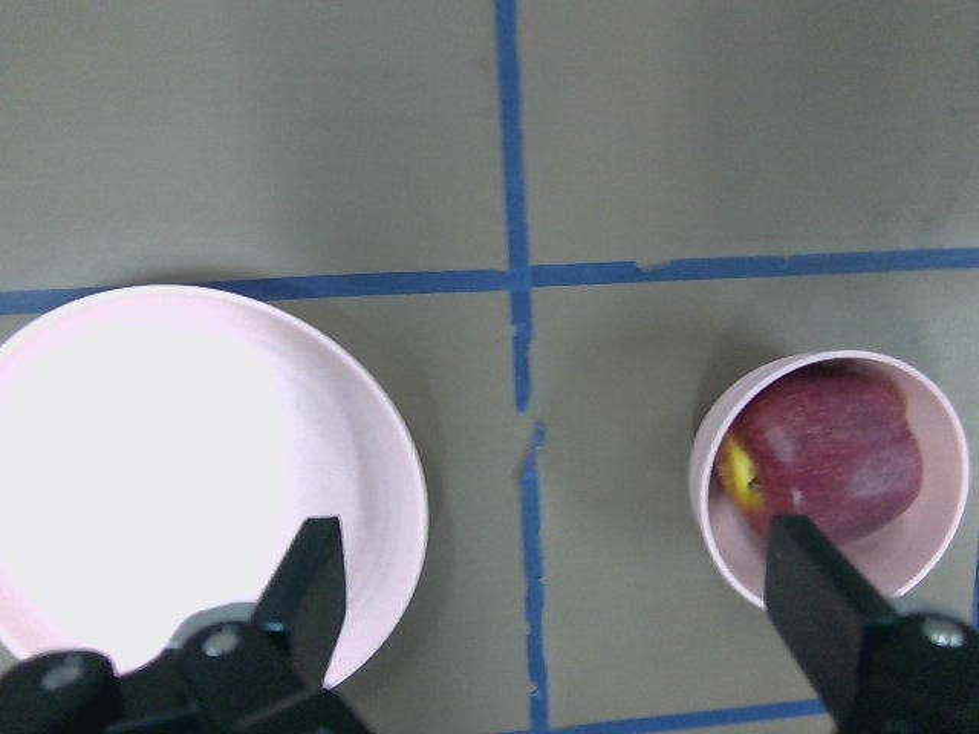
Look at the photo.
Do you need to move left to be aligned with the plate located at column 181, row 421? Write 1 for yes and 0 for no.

1

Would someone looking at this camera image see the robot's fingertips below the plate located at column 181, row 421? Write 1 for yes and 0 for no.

1

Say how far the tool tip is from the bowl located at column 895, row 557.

23.7 cm

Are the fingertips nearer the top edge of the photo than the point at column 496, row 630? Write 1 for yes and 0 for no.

1

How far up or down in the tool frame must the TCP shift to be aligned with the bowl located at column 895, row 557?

8.1 cm down

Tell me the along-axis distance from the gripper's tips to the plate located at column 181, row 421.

15.2 cm

